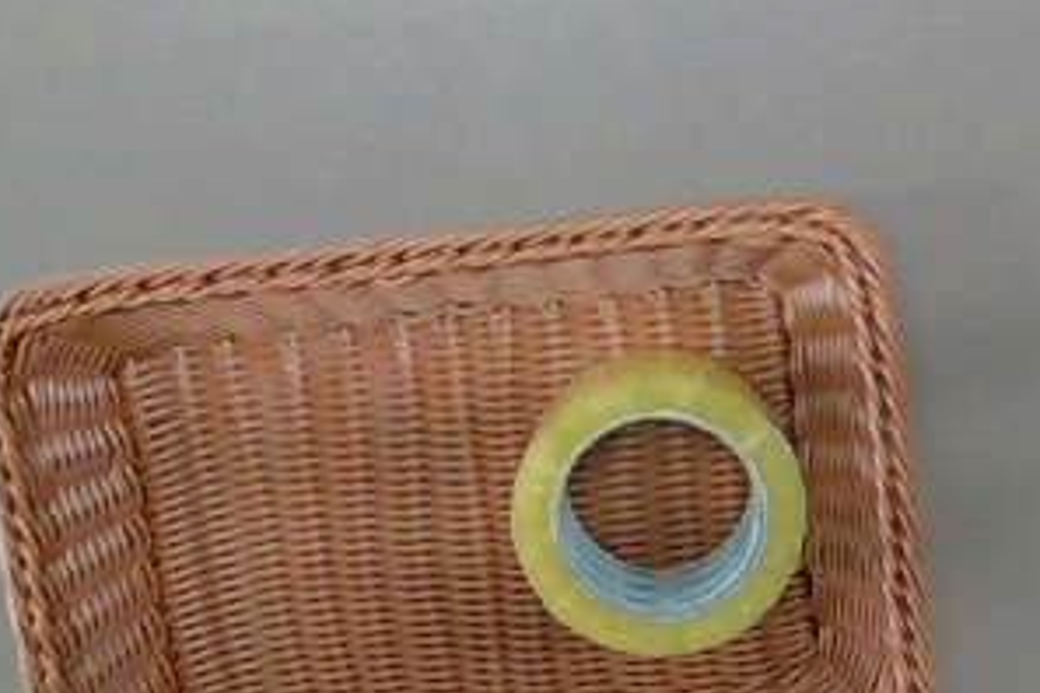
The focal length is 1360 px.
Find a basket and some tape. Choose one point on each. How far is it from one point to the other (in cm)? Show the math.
Basket: pixel (253, 456), depth ≈ 56.1 cm
Tape: pixel (635, 610), depth ≈ 51.6 cm
Offset in the image plane ≈ 16.6 cm
Depth offset = 56.1 − 51.6 = 4.5 cm
Total distance = √(offset in the image plane² + depth offset²) = √(16.6² + 4.5²) = 17.2 cm
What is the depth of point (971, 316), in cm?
55.8
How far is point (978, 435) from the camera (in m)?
0.563
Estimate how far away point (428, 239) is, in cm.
49.7
